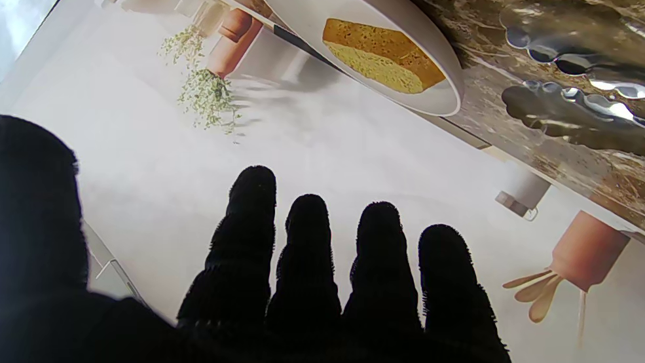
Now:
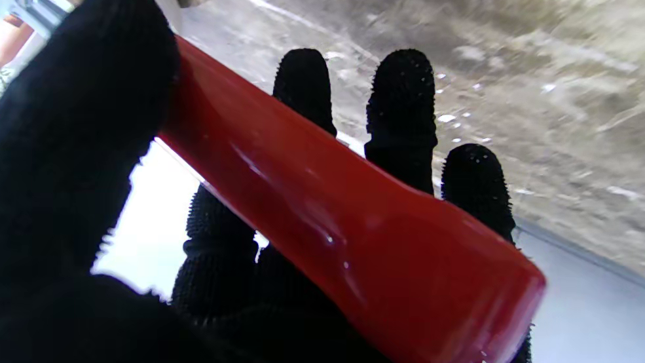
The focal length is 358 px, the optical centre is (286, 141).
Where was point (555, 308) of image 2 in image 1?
out of view
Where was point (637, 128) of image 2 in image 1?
out of view
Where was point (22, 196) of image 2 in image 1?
on the gripper
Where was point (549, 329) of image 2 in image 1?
out of view
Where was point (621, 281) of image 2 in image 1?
out of view
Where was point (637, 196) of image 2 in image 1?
out of view
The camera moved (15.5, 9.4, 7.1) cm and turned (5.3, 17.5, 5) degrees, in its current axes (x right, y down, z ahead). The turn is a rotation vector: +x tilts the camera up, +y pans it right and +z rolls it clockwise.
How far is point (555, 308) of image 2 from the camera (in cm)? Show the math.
Match in image 1: out of view, so can't triangulate
Depth: about 45.7 cm
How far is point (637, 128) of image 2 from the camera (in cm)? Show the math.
Match in image 1: out of view, so can't triangulate
Depth: about 18.9 cm
